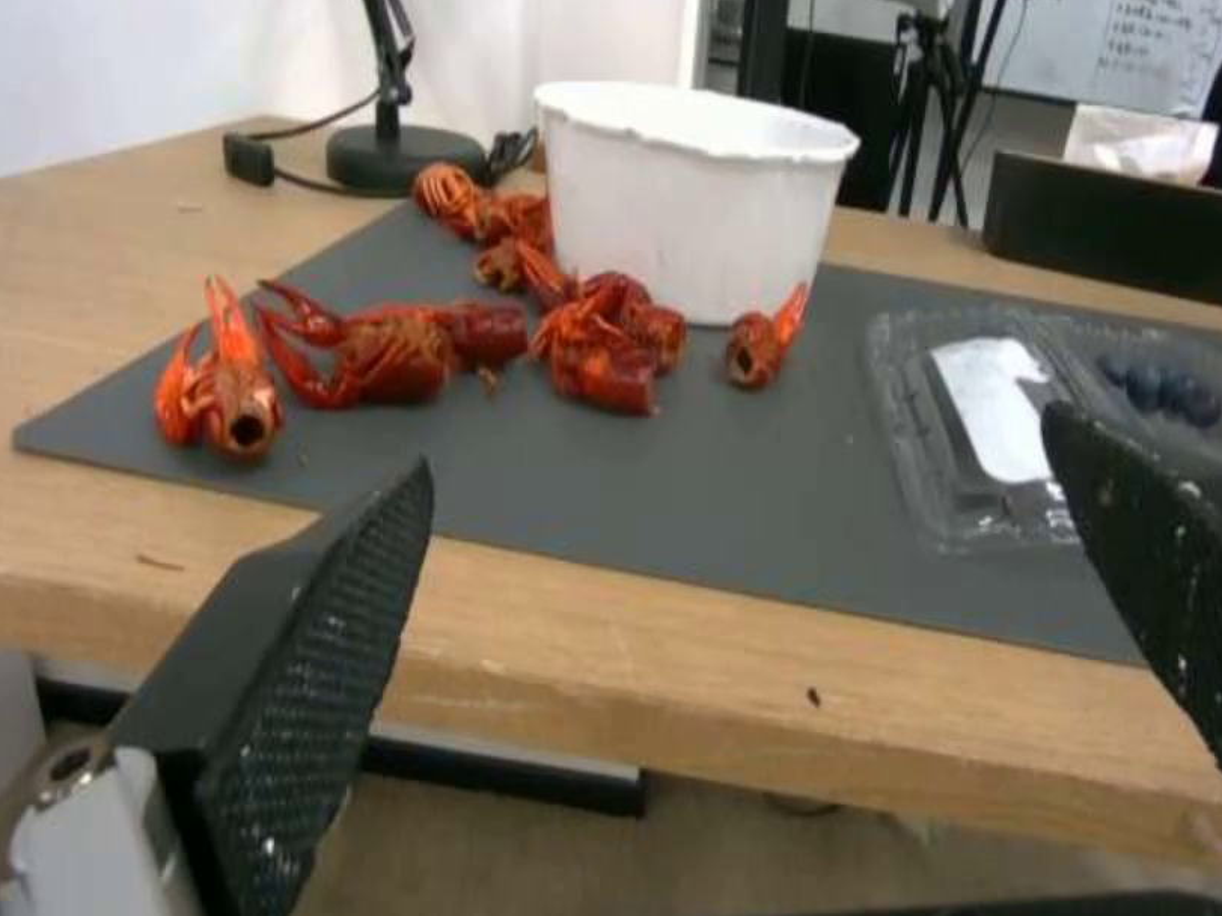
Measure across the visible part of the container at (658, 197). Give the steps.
Actual span ~ 18.2 cm
Endpoints: (548, 174), (825, 234)
Apparent span = sqrt((825 - 548)**2 + (234 - 174)**2) = 283 px
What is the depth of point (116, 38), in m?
0.85
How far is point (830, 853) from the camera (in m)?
1.14
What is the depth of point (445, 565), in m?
0.26
